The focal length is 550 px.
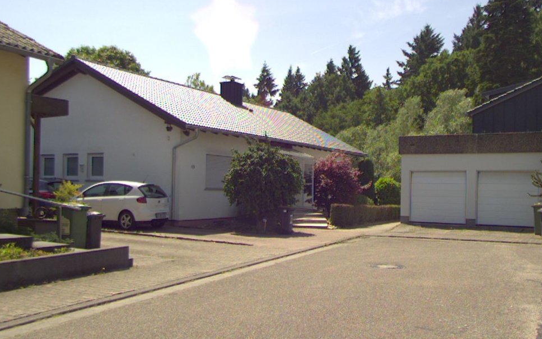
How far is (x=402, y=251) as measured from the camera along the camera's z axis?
12955 mm

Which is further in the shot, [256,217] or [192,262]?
[256,217]

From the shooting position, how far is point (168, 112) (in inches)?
774

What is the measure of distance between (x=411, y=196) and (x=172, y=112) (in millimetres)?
10608

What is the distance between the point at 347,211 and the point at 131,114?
9.63 meters

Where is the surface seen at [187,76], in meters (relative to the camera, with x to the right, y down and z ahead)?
(-9.53, -10.18, 63.49)

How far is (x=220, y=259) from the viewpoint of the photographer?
36.0 ft

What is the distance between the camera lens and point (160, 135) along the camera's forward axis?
67.7 feet

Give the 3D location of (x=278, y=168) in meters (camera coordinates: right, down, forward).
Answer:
(0.25, -0.02, 18.72)

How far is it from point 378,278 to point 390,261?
2.32 meters

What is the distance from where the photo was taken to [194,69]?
63.7 m

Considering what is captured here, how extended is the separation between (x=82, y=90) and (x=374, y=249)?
14.8 metres

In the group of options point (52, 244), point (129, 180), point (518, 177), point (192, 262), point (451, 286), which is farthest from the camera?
point (518, 177)

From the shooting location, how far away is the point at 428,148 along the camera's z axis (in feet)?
74.7

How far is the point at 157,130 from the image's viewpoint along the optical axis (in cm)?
2068

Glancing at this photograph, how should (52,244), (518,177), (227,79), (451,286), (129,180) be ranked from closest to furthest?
(451,286) → (52,244) → (129,180) → (518,177) → (227,79)

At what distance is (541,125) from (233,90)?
15.9 metres

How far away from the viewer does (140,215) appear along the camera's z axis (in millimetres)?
18159

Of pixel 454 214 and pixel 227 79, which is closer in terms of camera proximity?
pixel 454 214

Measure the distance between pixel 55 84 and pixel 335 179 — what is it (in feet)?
41.8

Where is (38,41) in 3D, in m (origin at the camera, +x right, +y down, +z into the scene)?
(-5.11, -2.69, 12.32)

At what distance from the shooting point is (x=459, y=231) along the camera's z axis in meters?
18.5

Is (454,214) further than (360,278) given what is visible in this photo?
Yes
